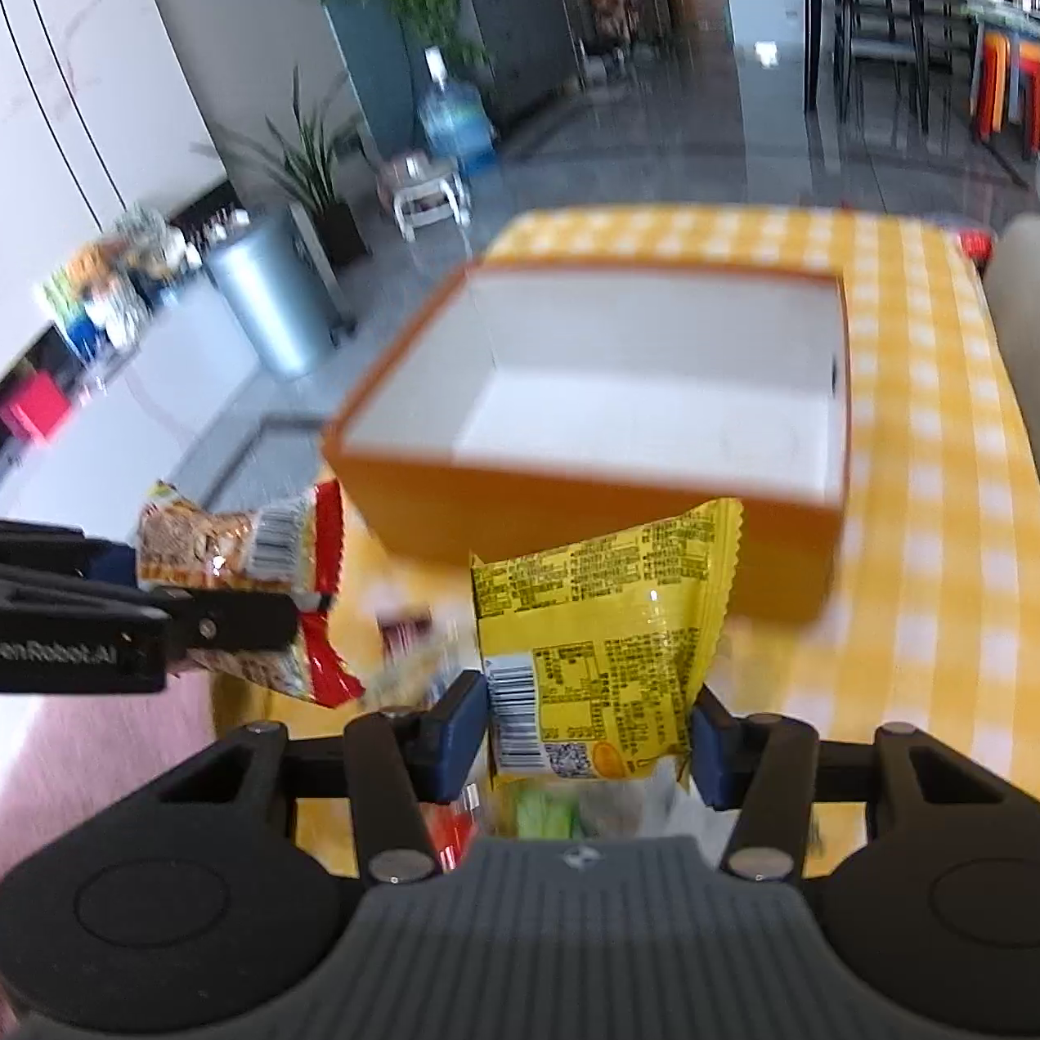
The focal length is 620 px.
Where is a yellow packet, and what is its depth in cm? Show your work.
Position in the image: (599, 639)
Opposite edges: (599, 537), (655, 759)
Size in pixels = √((655 - 599)² + (759 - 537)²) = 229 px
Real size ≈ 4.8 cm
Depth = focal length × real size / size in pixels = 620 × 4.8 / 229 = 13.0 cm
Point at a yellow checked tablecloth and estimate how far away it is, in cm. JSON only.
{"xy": [967, 613], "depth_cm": 31.7}
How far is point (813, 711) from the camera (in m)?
0.307
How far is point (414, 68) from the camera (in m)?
2.024
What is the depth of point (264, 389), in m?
1.424
